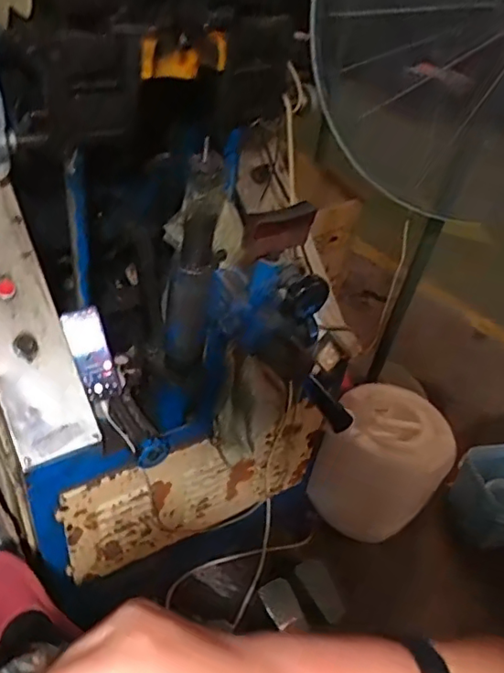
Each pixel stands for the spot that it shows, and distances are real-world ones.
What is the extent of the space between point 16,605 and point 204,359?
1.551ft

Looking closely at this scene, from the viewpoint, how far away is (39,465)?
0.79 m

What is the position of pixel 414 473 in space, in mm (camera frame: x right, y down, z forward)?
(386, 331, 1370)

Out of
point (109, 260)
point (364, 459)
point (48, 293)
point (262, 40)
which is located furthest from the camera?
point (364, 459)

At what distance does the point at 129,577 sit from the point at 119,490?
0.50 metres

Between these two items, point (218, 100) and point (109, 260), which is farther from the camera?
point (109, 260)

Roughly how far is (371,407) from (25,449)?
3.037ft

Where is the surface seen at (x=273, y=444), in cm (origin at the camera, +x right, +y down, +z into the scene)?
(4.4, 22.4, 114.9)

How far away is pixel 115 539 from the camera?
99.4 cm

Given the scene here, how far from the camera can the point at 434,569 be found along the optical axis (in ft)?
5.26

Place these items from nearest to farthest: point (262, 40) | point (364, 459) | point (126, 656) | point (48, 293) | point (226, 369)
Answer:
1. point (126, 656)
2. point (262, 40)
3. point (48, 293)
4. point (226, 369)
5. point (364, 459)

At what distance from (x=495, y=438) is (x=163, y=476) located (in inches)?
59.70

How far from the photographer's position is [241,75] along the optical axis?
860 mm

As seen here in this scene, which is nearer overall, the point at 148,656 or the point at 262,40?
the point at 148,656

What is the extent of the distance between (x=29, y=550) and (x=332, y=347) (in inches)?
26.19

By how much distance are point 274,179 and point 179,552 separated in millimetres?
900

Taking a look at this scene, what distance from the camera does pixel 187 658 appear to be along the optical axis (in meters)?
0.23

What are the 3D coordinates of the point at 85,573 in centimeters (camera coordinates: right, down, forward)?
(-31.1, 44.6, 100.1)

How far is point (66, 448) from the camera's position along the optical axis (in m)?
0.81

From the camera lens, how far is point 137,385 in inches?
38.77

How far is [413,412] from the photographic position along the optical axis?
4.768ft

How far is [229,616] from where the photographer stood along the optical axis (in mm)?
1295

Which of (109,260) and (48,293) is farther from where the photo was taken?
(109,260)
